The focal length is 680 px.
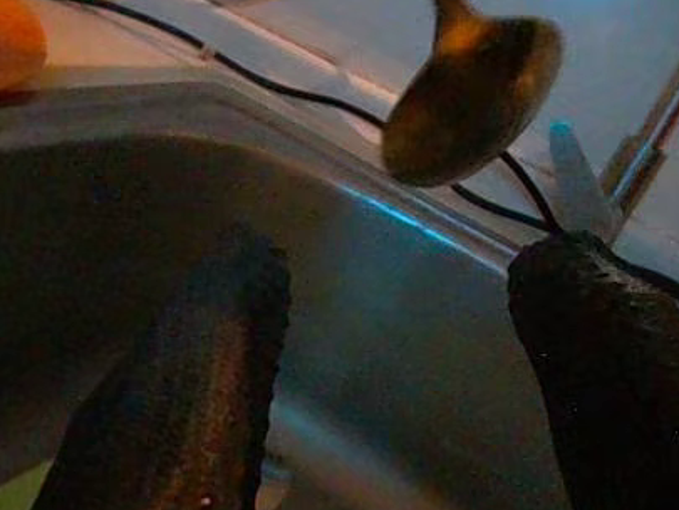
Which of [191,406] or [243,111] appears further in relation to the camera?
[243,111]

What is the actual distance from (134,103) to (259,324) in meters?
0.313

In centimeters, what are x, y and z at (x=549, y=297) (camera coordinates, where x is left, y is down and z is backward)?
(-2.8, 0.6, -8.9)

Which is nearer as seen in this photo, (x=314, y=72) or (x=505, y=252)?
(x=505, y=252)

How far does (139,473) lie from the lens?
60mm

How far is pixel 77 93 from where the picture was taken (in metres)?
0.331

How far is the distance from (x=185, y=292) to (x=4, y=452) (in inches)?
11.78

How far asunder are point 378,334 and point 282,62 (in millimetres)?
215

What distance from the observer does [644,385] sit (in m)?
0.069

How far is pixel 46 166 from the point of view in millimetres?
287

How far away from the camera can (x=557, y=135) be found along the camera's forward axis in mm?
358

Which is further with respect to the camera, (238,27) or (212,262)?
(238,27)

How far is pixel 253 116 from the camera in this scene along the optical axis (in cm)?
41.4

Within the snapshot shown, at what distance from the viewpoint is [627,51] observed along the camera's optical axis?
0.399 meters

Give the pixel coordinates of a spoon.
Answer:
(470,101)

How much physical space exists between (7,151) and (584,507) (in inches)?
10.08

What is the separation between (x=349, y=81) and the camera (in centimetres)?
47.5

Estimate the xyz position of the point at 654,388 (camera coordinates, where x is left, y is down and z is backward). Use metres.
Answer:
(-0.032, 0.013, -0.068)
